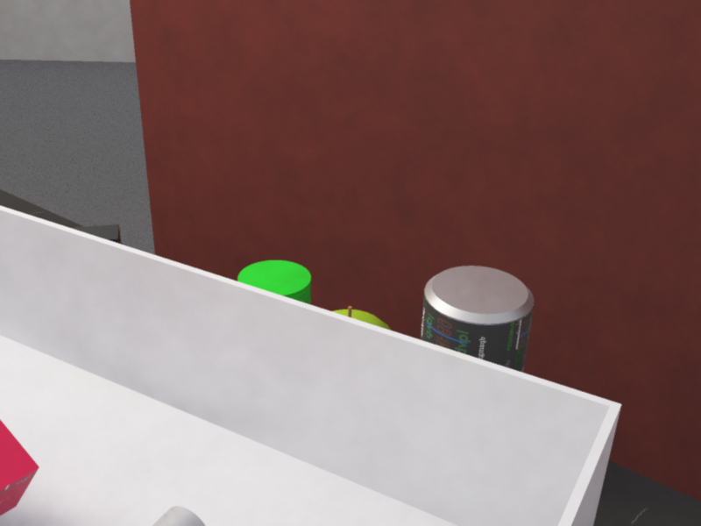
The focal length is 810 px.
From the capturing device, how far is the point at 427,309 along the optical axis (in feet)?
1.591

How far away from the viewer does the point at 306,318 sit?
470 millimetres

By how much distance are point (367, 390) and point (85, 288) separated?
223 millimetres

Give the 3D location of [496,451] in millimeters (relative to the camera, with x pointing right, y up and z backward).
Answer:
(80, -103, -441)

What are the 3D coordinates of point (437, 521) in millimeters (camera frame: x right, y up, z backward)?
(52, -154, -481)

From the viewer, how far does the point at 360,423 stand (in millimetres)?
483

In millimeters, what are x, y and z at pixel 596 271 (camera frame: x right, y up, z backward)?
(261, -9, -857)

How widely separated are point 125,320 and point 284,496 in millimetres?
165

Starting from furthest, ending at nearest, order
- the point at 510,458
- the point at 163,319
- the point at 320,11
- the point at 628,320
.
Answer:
the point at 320,11
the point at 628,320
the point at 163,319
the point at 510,458

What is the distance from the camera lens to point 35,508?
48.2 cm

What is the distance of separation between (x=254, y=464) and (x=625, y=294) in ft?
1.605

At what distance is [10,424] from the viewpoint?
0.547 m

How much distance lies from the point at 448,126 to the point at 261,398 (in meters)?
0.482

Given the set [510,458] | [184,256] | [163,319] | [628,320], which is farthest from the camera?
[184,256]

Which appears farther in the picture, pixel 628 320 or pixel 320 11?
pixel 320 11

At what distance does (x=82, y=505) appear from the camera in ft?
1.589

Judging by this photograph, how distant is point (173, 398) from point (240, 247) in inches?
25.46

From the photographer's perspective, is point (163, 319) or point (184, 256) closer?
point (163, 319)

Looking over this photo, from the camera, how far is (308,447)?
51.5 cm

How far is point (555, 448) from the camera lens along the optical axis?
1.379 feet

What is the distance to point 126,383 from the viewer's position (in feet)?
1.916

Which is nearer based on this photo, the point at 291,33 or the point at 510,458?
the point at 510,458

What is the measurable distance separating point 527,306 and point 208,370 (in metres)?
0.212
